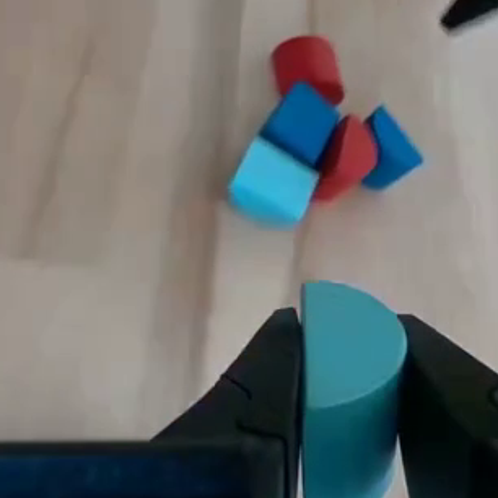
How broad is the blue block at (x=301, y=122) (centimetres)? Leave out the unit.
2.9

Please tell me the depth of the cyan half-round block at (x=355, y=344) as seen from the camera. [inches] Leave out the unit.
3.5

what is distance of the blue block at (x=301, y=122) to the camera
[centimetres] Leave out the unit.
26.1

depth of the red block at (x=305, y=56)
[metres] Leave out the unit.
0.285

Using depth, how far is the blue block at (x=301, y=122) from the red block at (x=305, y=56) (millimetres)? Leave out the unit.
48

